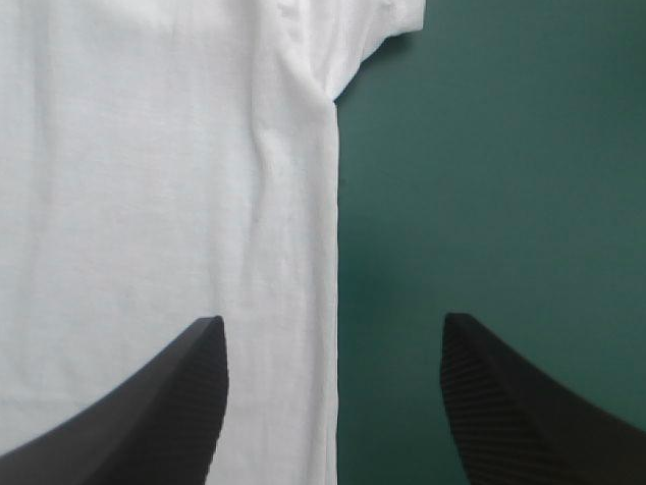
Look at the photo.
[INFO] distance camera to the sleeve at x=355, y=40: 26.9 cm
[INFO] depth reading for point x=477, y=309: 27.3 cm
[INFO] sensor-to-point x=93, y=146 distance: 26.6 cm
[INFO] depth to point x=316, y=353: 25.1 cm
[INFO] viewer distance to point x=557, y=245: 27.2 cm
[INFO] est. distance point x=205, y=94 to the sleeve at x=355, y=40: 8.6 cm
